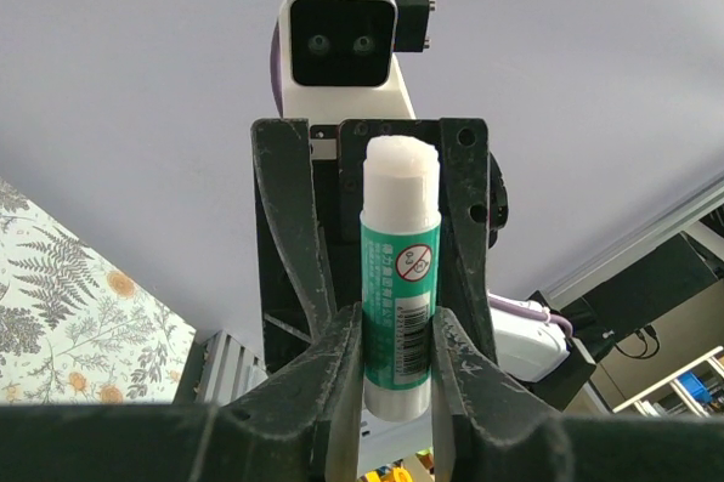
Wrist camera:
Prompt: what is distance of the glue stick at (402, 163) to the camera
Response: I'd estimate 114mm.

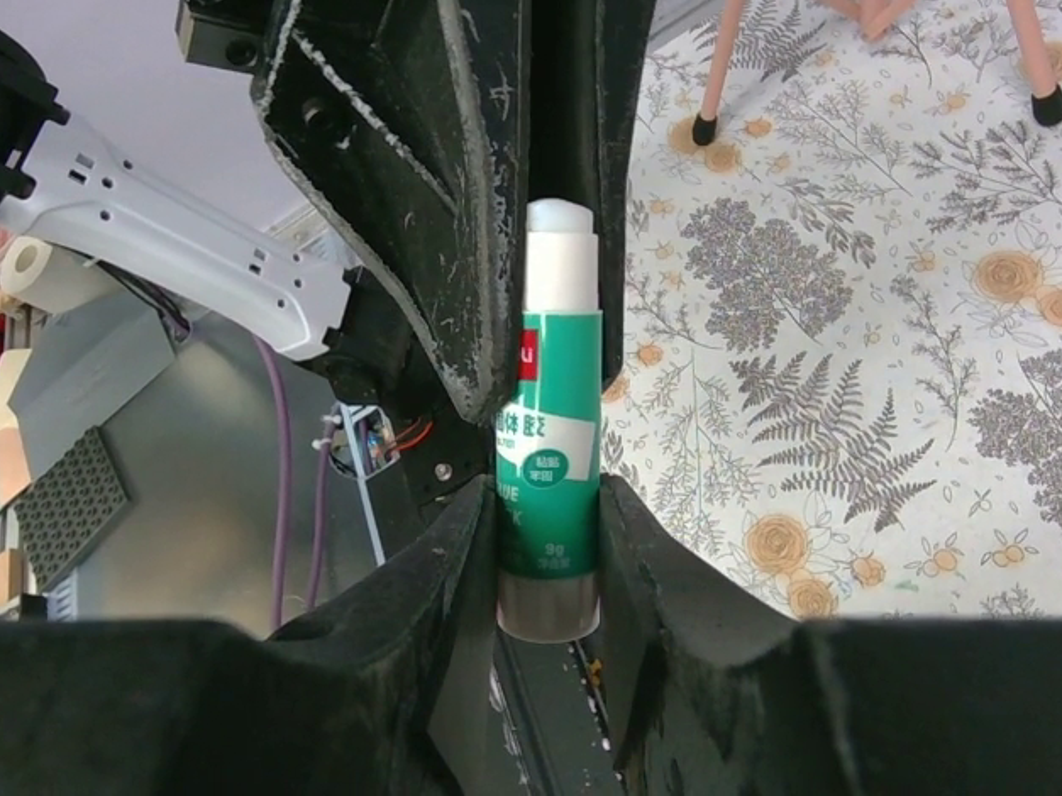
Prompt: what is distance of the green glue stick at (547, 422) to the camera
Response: I'd estimate 127mm.

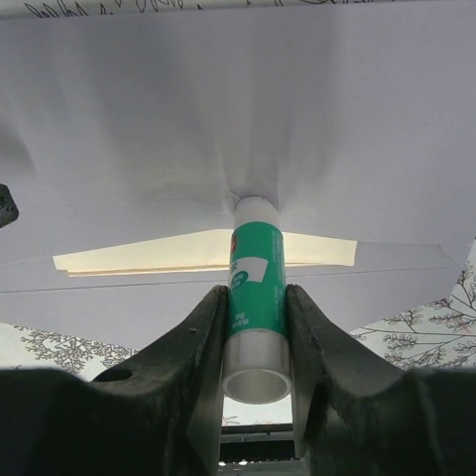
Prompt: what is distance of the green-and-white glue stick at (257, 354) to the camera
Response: I'd estimate 114mm.

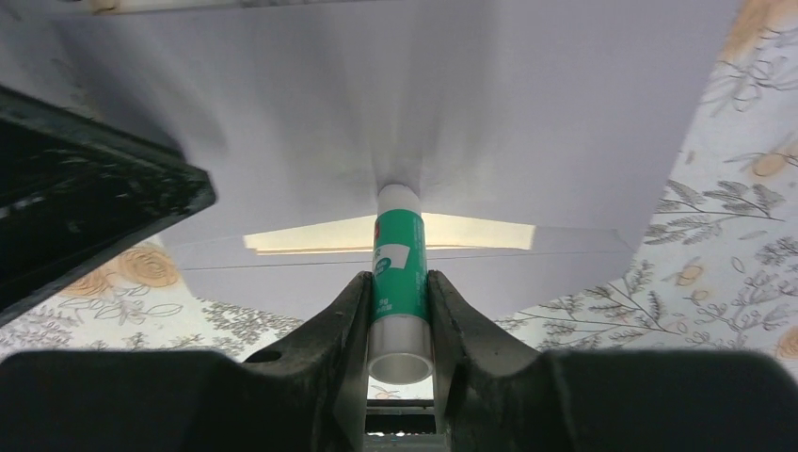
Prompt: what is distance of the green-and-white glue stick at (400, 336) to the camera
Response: I'd estimate 115mm.

